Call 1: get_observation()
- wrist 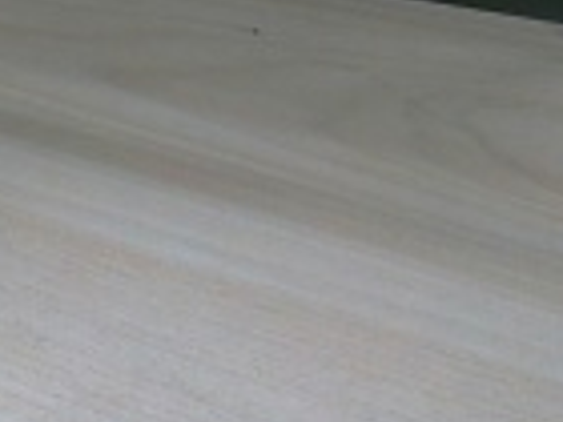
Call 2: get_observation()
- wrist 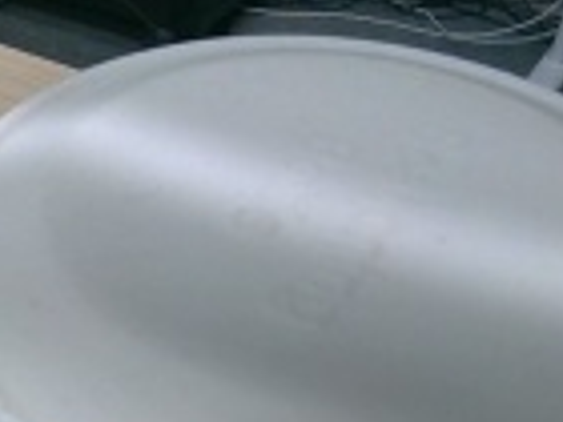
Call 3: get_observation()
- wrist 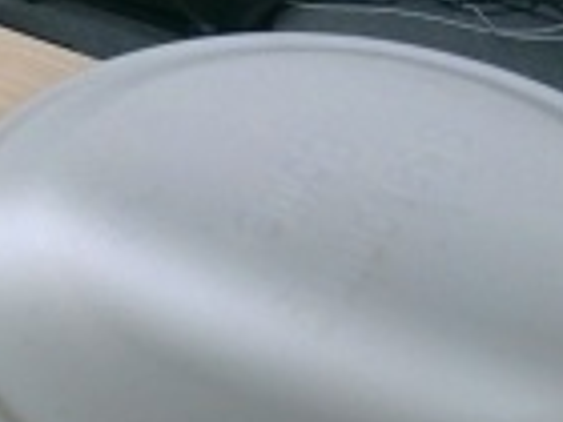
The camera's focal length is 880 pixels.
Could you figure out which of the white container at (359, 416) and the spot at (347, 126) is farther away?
The spot at (347, 126).

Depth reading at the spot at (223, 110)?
0.079 m.

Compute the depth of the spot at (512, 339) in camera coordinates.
0.061 m.

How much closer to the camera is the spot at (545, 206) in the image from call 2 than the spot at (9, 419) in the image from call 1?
0.133 m.

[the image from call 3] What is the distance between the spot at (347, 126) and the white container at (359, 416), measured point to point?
0.032 m.

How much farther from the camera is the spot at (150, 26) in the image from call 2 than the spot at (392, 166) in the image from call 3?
1.869 m.

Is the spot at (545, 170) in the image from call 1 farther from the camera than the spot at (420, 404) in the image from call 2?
Yes.

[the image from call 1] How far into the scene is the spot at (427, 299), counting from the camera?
0.240 m.

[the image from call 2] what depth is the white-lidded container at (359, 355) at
0.059 m.

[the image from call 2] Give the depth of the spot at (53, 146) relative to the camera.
0.073 m.

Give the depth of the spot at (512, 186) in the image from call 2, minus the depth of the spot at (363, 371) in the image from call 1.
-0.145 m.

